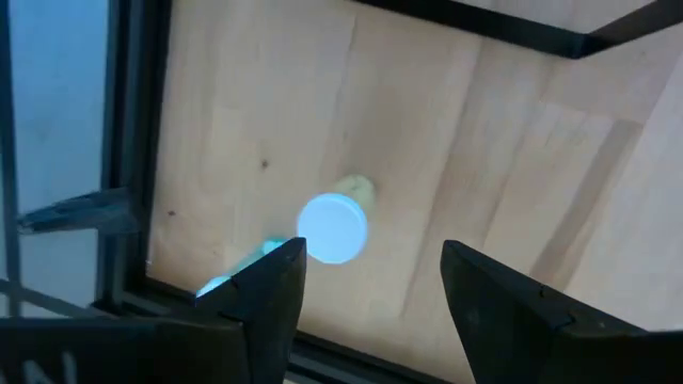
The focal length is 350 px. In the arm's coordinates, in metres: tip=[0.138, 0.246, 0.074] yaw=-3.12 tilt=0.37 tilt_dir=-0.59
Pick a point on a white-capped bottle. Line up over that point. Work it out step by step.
White-capped bottle: at (333, 226)
Going straight down, the gripper lands at: (408, 213)
Offset right in the picture ~ -0.017 m
Offset up in the picture ~ 0.006 m (as if seen from straight overhead; perspective puts the point's pixel below the landing spot)
Picture right, in the arm's axes = (cos(yaw), sin(yaw)) = (cos(-3.12), sin(-3.12)) = (-1.000, -0.022)
Picture up, in the arm's axes = (-sin(yaw), cos(yaw)) = (0.022, -1.000)
Move = offset right * picture right + offset up * picture up = -0.017 * (-1.000, -0.022) + 0.006 * (0.022, -1.000) = (0.017, -0.006) m
New position = tip + move = (0.138, 0.246) + (0.017, -0.006) = (0.155, 0.240) m
Distance to move = sqrt(0.017**2 + (-0.006)**2) = 0.018 m
Lined up to begin with (within 0.02 m)? 0.018 < 0.02, so yes
